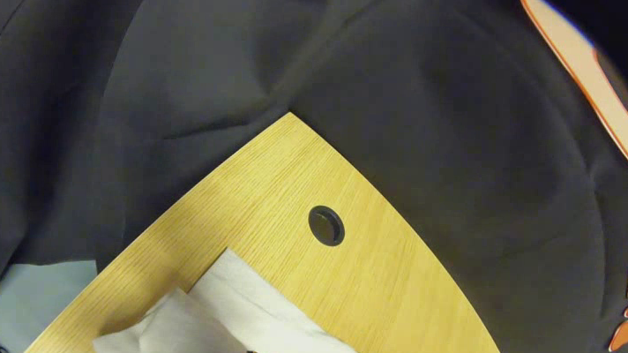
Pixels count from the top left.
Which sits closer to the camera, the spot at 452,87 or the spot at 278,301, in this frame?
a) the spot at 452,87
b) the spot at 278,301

b) the spot at 278,301

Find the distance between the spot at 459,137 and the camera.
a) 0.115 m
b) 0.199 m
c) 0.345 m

c) 0.345 m

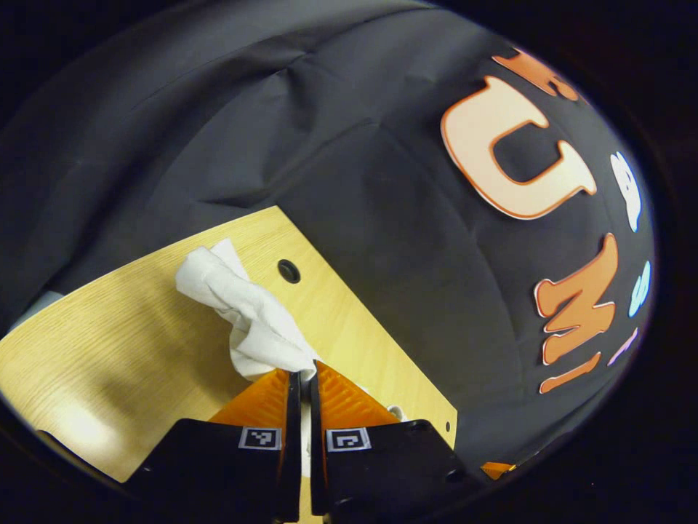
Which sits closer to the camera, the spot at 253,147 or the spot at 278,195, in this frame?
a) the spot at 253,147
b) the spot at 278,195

a) the spot at 253,147

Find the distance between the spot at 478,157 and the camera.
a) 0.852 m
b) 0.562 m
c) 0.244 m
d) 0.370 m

d) 0.370 m

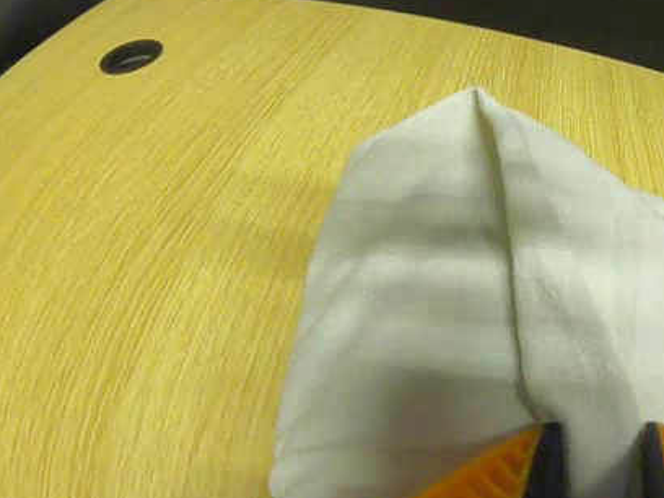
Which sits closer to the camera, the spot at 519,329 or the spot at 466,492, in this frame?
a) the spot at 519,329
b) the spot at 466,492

b) the spot at 466,492

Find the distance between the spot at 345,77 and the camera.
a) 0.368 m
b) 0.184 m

a) 0.368 m

